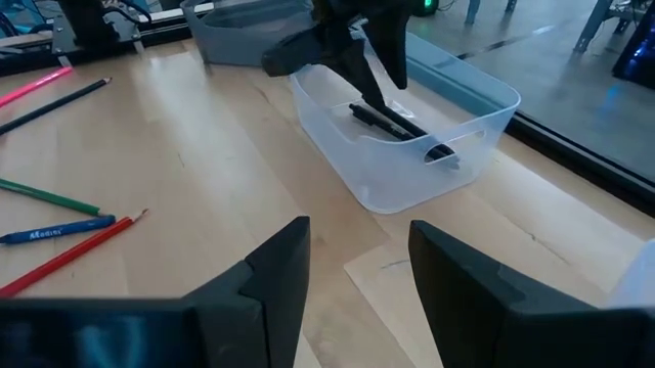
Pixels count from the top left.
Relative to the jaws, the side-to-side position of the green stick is 288 mm to the left.
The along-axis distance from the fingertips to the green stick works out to 187 mm.
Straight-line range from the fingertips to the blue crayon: 258 mm.
